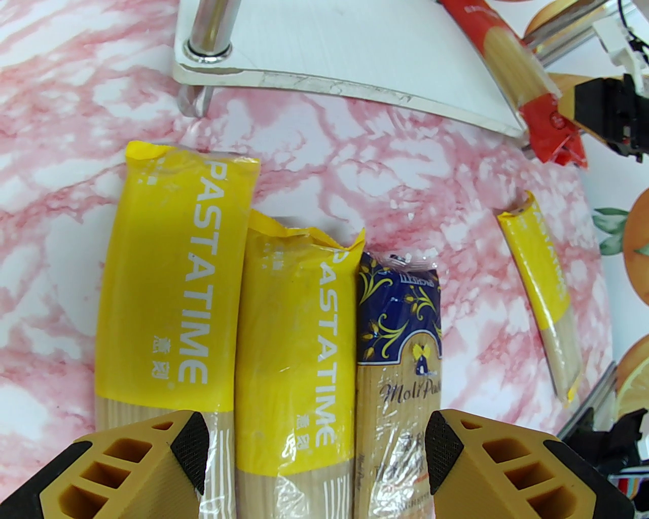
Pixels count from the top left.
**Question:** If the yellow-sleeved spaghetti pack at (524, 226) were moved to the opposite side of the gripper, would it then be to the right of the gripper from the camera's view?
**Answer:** No.

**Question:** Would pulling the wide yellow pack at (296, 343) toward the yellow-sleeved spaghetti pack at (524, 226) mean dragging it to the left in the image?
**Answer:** No.

